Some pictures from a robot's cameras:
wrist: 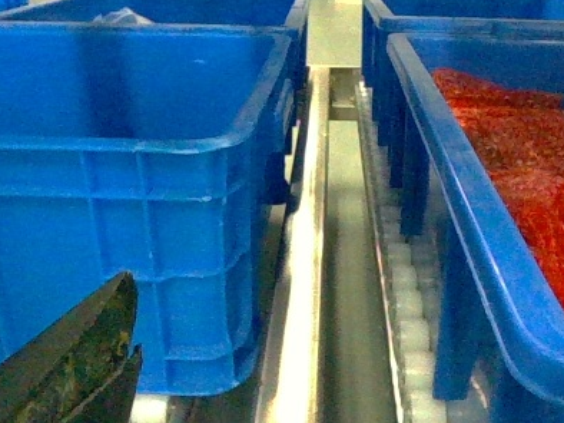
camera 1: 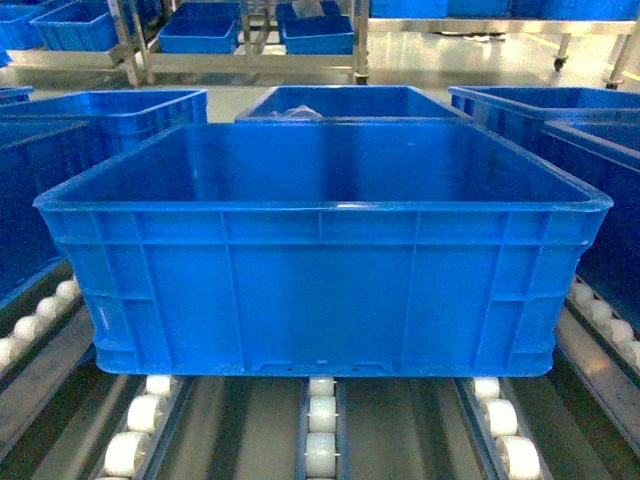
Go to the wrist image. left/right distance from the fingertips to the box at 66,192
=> left 0.141 m
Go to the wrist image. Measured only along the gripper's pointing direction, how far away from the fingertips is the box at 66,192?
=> 0.169 m
